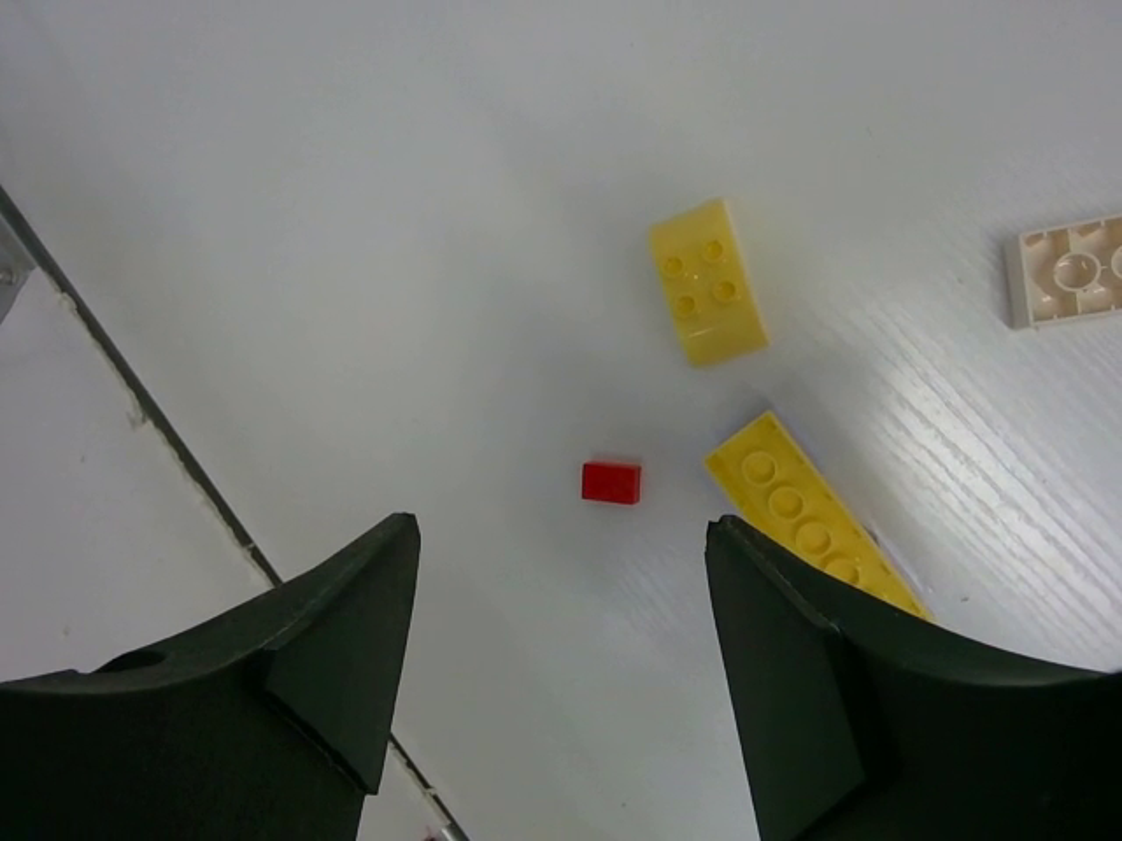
Toward which side of the image, left or right, must the long yellow brick at column 810, row 537 move to be horizontally centred?
left
Against the tiny red brick at column 610, row 482, is the long yellow brick at column 810, row 537 positioned right or left in this shot?
right
With respect to the square yellow brick at column 710, row 281, does the long yellow brick at column 810, row 537 appear down or up in the frame?
down
width of the square yellow brick at column 710, row 281 less than 20 mm? True or false?
false
